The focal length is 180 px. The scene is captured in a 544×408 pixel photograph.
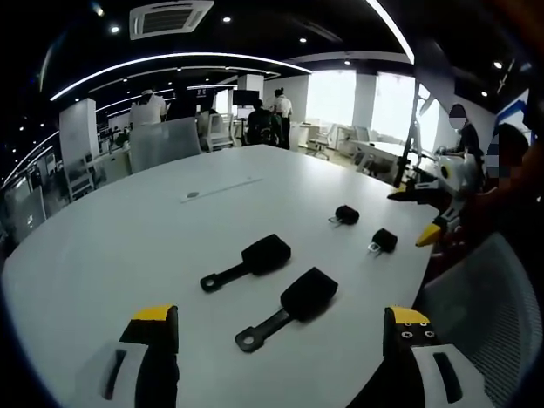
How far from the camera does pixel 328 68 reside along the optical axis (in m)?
4.390

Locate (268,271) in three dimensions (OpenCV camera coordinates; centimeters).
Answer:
(-0.5, 10.5, 27.5)

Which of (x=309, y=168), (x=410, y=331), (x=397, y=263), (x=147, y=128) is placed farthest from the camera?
(x=147, y=128)

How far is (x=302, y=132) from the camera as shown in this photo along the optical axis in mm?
4872

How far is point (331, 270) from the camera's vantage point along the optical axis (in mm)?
276

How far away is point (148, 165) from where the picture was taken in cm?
88.3

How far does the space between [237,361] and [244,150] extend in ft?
3.205

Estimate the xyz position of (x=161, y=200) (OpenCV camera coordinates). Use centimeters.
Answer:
(-32.0, -1.5, 46.8)

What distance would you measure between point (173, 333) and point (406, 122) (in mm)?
5270

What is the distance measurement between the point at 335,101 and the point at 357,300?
18.853ft

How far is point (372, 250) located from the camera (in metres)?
0.316

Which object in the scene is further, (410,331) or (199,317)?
(199,317)

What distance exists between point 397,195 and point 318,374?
1.067 ft

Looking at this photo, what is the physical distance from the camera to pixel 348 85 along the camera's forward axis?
4.212 m

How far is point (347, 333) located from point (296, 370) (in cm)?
8.1

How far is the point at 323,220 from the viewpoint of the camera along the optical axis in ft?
1.330

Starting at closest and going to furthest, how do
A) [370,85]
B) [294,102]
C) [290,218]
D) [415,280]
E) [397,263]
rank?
[415,280], [397,263], [290,218], [370,85], [294,102]

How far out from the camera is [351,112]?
442.3cm

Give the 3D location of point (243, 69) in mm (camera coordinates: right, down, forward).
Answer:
(-986, -4569, 4970)

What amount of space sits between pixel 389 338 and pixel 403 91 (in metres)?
5.478

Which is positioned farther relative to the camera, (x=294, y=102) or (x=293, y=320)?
(x=294, y=102)

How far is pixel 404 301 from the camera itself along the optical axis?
0.679ft

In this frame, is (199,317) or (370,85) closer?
(199,317)
